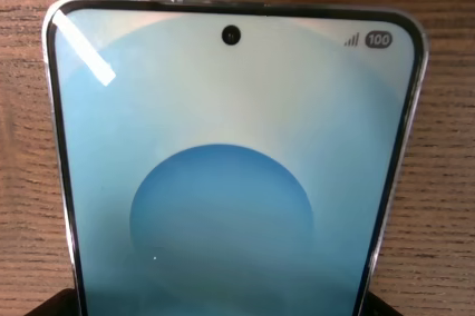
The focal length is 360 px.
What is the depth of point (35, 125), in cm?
8.2
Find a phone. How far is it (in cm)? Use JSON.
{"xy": [233, 104], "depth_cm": 6.9}
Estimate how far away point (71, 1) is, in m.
0.07
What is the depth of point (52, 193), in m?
0.09
